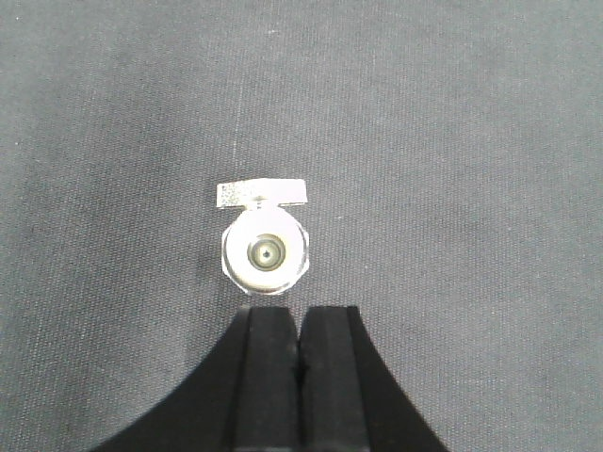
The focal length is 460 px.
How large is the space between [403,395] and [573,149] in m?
0.31

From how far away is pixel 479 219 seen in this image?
0.31 metres

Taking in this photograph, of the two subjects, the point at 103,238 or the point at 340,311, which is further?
the point at 103,238

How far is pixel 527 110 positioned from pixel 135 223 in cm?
27.7

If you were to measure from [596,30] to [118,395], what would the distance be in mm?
414

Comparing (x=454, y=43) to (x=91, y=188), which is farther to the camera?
(x=454, y=43)

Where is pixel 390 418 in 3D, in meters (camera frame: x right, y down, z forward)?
(0.015, 0.032, 0.071)

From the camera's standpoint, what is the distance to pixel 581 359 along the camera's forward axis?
290mm

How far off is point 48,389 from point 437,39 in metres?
0.34

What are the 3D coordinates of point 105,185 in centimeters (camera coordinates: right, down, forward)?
(-11.8, -1.2, 30.1)

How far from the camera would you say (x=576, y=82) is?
1.104ft

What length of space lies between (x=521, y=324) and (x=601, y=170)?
124 millimetres

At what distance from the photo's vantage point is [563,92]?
0.33m

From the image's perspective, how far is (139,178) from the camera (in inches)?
11.96

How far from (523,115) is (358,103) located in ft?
0.38

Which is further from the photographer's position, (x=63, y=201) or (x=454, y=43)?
(x=454, y=43)

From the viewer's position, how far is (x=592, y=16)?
1.150 feet

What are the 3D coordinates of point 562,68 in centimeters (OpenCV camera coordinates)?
(19.6, -9.9, 33.8)

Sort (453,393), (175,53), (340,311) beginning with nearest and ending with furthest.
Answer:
(340,311), (453,393), (175,53)

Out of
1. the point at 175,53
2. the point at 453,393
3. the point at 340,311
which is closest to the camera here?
the point at 340,311

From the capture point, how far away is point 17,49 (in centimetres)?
31.5

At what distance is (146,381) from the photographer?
278 mm

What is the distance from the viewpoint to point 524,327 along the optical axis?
292mm
